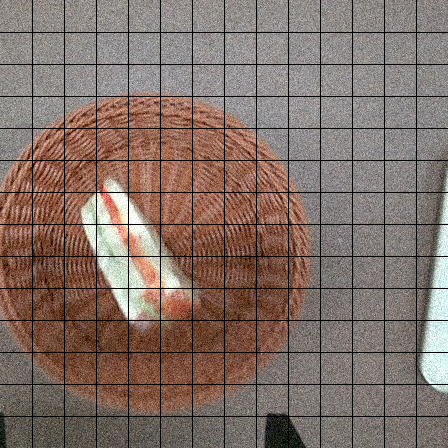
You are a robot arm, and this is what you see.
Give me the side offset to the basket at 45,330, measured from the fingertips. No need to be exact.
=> 0.11 meters left
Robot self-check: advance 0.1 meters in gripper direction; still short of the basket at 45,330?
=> yes
